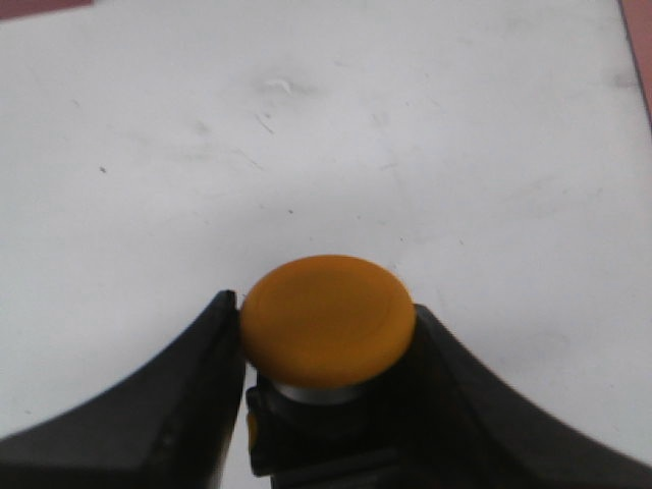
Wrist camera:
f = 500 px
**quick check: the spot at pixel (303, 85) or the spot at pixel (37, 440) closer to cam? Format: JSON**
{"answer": "spot at pixel (37, 440)"}

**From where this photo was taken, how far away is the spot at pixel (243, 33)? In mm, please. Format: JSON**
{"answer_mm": 251}

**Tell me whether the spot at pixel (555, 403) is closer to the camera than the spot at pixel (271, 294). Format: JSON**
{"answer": false}

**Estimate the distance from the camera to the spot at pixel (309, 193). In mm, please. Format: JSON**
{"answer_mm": 246}

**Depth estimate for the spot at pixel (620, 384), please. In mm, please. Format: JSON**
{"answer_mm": 248}

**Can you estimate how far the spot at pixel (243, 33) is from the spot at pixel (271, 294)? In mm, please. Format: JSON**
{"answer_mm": 179}

